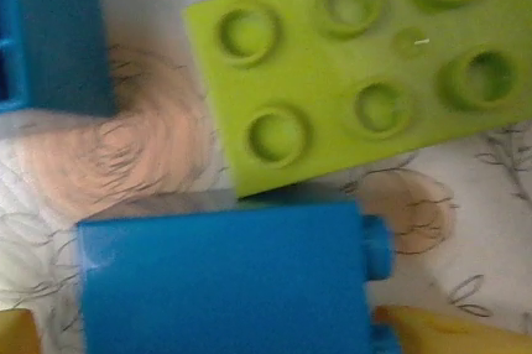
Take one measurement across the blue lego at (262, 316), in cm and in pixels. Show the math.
True size ≈ 3.8 cm
Edge pixels: (84, 327), (368, 310)
Size in pixels = √((368 − 84)² + (327 − 310)²) = 285 px
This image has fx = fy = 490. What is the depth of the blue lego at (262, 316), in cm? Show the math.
Distance = focal length × true size / size in pixels = 490 × 3.8 / 285 = 6.5 cm
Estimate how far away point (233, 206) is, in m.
0.07
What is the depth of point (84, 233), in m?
0.07
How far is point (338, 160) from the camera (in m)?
0.07
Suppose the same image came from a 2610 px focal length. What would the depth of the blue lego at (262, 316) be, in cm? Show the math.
Distance = focal length × true size / size in pixels = 2610 × 3.8 / 285 = 34.8 cm
